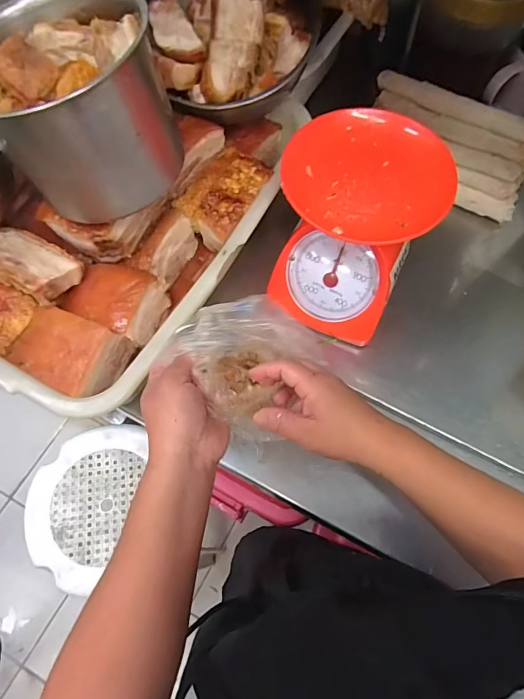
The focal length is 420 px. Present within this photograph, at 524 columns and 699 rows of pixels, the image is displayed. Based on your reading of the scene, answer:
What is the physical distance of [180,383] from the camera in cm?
31.0

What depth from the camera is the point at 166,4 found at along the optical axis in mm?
401

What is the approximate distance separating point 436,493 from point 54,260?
0.392m

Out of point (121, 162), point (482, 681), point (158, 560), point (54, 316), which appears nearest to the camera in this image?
point (482, 681)

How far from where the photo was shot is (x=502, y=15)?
552 mm

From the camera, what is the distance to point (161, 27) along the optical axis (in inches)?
15.85

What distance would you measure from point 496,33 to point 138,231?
0.550 metres

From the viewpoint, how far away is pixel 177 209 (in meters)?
0.440

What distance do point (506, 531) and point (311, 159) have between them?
1.226 feet

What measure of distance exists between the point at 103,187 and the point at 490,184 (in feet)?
1.612

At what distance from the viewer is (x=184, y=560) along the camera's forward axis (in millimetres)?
294

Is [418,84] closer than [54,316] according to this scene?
No

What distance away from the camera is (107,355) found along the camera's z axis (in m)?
0.380

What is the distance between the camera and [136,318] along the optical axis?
15.56 inches

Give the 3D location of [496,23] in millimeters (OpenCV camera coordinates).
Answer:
(308, -425, 558)

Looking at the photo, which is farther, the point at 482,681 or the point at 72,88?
the point at 72,88

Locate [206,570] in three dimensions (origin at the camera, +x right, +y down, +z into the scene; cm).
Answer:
(-15.2, 60.6, 111.8)

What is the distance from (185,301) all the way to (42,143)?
0.158m

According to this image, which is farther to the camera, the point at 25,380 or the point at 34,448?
the point at 34,448

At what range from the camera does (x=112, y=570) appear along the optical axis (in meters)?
0.285

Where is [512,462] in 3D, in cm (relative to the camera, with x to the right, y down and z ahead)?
(27.8, 12.6, 44.6)

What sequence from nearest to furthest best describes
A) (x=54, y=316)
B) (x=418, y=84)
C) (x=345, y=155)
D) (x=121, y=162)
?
(x=121, y=162)
(x=54, y=316)
(x=345, y=155)
(x=418, y=84)

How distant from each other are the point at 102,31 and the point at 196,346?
242 millimetres
